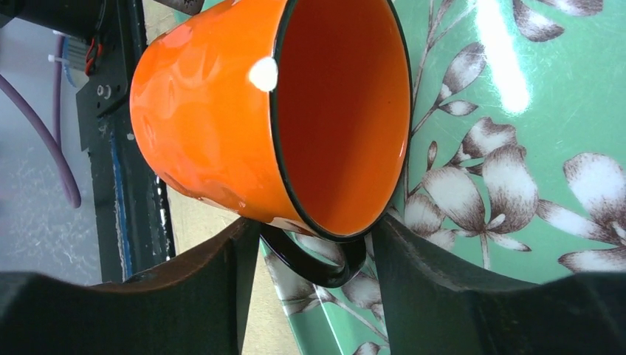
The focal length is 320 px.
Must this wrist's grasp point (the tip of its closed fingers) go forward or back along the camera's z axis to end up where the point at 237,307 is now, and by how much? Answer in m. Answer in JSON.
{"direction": "back", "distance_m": 0.042}

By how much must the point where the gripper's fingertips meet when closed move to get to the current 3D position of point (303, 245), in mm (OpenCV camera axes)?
(-7, 19, 26)

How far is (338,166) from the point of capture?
5.49 inches

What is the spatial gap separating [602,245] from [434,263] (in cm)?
7.1

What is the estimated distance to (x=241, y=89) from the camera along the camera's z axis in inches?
3.20

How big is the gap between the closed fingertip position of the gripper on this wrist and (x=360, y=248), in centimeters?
2.6

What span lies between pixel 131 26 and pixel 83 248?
22.8cm

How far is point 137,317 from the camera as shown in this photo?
0.052 m

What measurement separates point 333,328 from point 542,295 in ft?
0.470

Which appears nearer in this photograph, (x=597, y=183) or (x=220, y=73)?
(x=220, y=73)

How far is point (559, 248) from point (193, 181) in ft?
0.433

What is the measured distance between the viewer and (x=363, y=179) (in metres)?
0.139

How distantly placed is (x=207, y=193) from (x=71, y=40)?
387 millimetres

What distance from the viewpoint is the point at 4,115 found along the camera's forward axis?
49.6 cm

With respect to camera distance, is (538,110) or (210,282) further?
(538,110)

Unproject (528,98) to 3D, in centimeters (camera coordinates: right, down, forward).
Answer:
(7.9, -3.2, 12.0)

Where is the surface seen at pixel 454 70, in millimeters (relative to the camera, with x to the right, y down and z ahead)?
(57, -47, 135)

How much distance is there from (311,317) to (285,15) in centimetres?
14.5

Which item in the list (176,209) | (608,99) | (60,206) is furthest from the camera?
(60,206)

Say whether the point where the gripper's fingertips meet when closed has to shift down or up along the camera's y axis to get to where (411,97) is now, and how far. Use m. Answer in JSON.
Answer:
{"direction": "up", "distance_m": 0.052}

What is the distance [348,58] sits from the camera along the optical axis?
0.125 metres

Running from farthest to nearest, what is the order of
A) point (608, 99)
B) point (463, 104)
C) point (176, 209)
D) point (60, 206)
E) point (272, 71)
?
point (60, 206)
point (176, 209)
point (463, 104)
point (608, 99)
point (272, 71)

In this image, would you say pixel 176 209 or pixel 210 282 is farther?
pixel 176 209

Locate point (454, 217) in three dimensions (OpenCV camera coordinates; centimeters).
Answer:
(5.7, 1.5, 13.5)

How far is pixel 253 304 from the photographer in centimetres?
20.7

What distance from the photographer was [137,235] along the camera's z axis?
0.920 feet

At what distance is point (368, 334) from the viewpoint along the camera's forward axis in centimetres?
15.6
